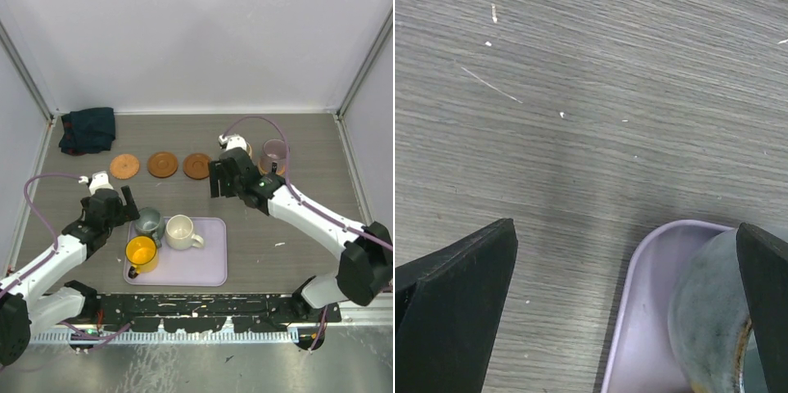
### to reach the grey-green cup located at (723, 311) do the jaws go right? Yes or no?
yes

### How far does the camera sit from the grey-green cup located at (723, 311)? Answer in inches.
6.0

